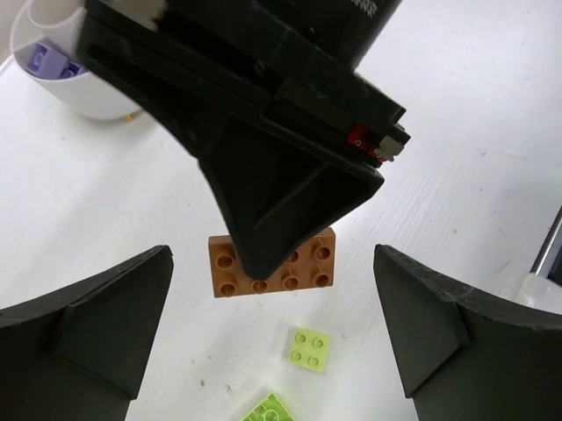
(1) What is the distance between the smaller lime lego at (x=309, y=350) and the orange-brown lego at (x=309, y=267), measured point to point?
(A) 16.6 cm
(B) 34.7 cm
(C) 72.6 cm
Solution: (A)
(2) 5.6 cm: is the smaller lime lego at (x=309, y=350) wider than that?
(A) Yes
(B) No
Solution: (B)
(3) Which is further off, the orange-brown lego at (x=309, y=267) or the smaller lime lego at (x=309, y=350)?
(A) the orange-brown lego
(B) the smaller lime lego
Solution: (B)
